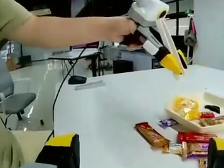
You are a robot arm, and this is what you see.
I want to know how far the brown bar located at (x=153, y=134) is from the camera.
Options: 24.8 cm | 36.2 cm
24.8 cm
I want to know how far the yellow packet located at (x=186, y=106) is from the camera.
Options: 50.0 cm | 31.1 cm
31.1 cm
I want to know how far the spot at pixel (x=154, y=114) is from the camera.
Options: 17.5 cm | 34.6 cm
34.6 cm
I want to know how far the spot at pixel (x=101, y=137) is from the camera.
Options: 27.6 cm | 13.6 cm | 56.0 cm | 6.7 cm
27.6 cm
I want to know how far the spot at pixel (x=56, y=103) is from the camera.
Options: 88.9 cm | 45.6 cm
45.6 cm
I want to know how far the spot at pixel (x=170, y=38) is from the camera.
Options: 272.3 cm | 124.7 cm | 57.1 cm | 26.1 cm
26.1 cm
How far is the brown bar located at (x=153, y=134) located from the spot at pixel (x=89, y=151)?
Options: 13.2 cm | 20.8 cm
13.2 cm
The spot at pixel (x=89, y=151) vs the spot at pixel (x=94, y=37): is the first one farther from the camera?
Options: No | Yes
No
